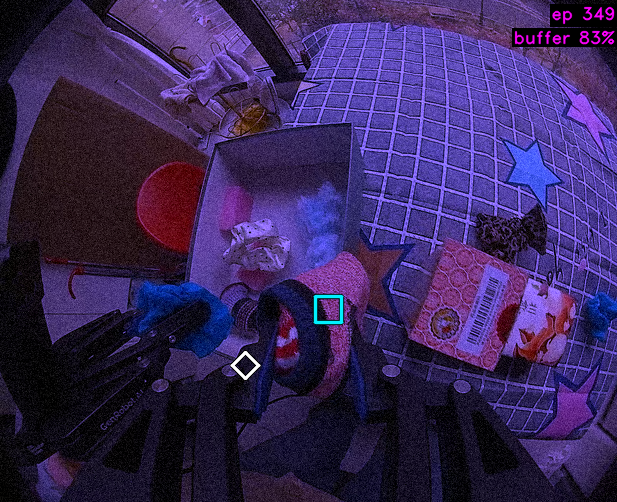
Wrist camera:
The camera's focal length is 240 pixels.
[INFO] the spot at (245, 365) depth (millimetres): 81
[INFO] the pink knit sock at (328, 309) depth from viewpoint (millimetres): 101
